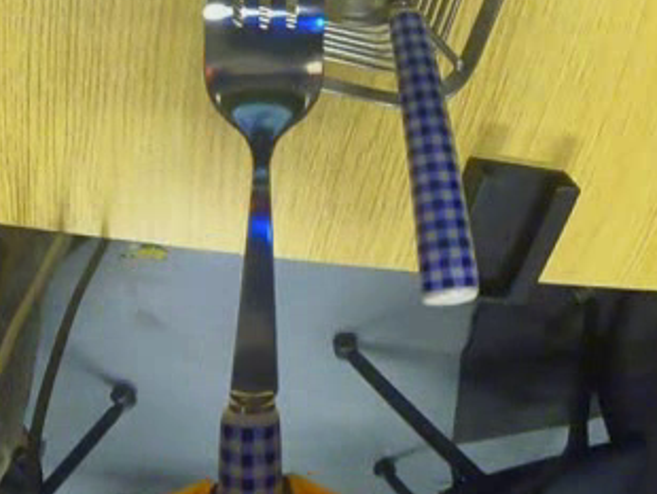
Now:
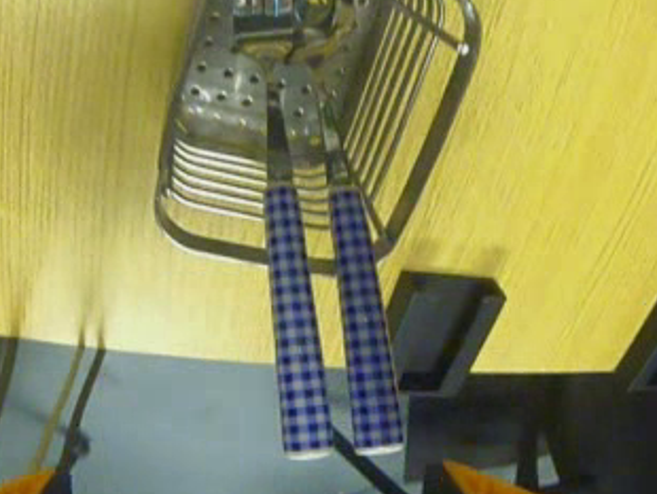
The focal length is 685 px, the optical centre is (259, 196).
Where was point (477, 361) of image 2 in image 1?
[548, 265]
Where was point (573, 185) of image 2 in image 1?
[644, 74]
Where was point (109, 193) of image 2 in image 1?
[159, 62]
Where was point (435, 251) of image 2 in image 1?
[504, 137]
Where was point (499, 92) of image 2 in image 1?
out of view
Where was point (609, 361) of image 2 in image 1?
out of view
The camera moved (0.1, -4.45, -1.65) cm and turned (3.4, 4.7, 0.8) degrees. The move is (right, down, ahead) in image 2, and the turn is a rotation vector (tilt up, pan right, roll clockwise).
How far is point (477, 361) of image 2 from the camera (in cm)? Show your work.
Same point in image 1: (548, 265)
Lens distortion: too large to triangulate
Depth by eye ≈ 36.6 cm
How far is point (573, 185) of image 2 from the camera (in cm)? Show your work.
Same point in image 1: (644, 74)
Lens distortion: too large to triangulate
Depth by eye ≈ 31.2 cm
